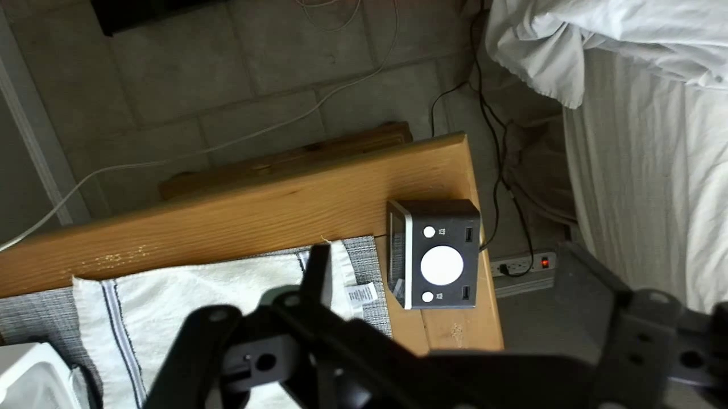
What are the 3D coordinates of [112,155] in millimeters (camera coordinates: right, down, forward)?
(-669, -137, 1098)

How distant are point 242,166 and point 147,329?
63.0 centimetres

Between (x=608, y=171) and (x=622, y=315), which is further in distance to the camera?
(x=608, y=171)

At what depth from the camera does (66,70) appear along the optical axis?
1.037m

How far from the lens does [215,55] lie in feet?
3.367

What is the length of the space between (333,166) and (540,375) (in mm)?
363

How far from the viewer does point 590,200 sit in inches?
27.62

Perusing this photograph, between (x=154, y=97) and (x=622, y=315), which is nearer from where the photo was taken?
(x=622, y=315)

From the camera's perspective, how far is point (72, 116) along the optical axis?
3.503ft

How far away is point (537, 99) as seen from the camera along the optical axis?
829 millimetres

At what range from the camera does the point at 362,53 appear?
1033 mm

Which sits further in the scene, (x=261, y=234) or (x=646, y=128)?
(x=646, y=128)

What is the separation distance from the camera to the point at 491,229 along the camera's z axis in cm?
113.4

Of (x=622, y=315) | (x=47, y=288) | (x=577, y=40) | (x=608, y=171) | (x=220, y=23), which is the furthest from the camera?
(x=220, y=23)

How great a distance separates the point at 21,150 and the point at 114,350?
776 mm

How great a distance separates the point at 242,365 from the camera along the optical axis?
11.0 cm

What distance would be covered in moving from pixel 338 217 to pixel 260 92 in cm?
72.3

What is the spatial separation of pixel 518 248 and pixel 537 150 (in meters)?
0.337

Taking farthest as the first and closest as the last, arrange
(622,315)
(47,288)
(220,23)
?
(220,23), (47,288), (622,315)

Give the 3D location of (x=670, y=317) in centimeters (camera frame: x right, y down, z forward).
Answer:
(7.7, 2.8, 10.5)

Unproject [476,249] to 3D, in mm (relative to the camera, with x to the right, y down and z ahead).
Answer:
(100, 38, 383)

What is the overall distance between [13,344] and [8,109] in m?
0.781

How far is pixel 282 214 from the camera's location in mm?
443
